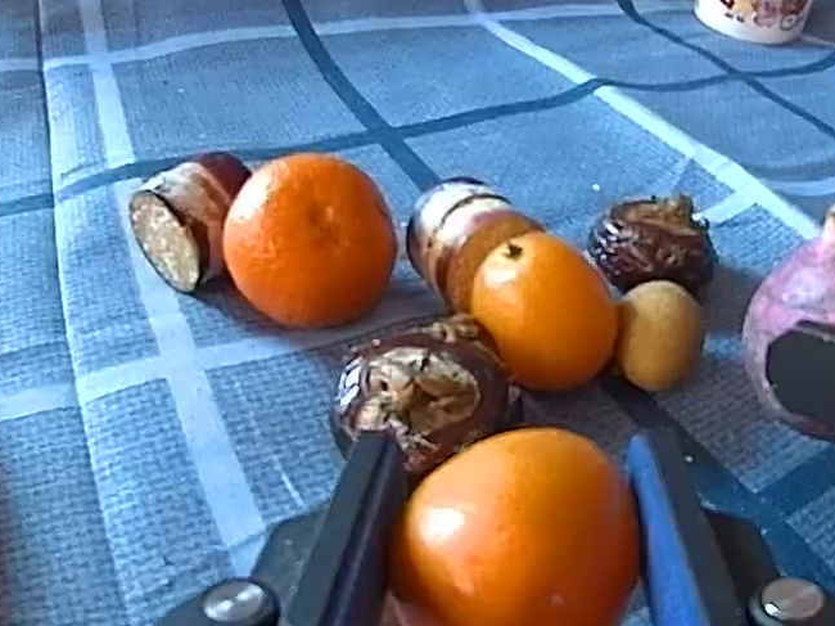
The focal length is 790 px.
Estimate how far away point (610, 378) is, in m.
0.21
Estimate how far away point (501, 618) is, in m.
0.09
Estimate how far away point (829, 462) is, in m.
0.19
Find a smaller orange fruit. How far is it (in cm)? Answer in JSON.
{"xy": [546, 304], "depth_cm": 18.6}
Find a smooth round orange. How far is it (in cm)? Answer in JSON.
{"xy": [518, 548], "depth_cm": 9.2}
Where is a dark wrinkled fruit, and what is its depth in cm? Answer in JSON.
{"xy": [432, 384], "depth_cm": 16.3}
